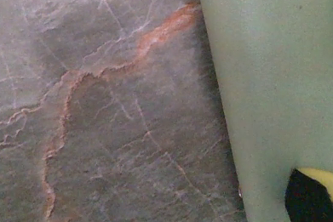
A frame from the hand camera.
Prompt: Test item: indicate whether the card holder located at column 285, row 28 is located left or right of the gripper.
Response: right

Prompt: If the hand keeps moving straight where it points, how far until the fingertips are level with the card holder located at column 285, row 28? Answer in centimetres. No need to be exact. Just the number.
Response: 1

